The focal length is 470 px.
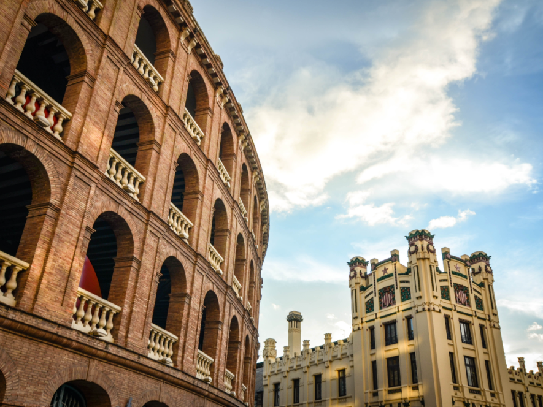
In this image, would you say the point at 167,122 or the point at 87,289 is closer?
the point at 87,289

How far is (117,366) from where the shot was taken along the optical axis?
13493 millimetres

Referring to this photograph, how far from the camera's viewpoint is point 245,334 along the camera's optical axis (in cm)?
2543

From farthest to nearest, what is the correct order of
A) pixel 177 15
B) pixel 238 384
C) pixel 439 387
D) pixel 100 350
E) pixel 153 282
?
pixel 439 387 → pixel 238 384 → pixel 177 15 → pixel 153 282 → pixel 100 350

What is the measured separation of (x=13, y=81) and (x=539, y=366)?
47.5m

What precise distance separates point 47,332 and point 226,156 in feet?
50.8

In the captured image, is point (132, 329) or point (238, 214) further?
point (238, 214)

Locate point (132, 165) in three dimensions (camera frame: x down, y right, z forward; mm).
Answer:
(-1629, -5886, 19834)

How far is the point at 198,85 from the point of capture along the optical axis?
2222 cm

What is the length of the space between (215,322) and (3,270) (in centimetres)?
1119

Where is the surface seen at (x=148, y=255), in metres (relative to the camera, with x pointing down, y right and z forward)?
(1.78, -4.19, 15.87)

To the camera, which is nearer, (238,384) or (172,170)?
(172,170)

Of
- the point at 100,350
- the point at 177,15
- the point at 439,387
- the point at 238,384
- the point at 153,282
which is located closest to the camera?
the point at 100,350

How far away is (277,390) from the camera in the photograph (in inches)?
1824

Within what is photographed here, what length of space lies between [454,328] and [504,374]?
5522mm

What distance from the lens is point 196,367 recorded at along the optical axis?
18.0 metres

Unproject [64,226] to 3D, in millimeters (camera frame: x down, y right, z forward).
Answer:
(617, -5565, 12563)

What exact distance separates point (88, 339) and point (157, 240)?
15.6ft

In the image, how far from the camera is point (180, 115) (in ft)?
62.1

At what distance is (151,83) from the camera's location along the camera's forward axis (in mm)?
17486

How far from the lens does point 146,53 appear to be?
72.5ft

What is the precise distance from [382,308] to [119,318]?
29.5 meters

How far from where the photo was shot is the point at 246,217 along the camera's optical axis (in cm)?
2665
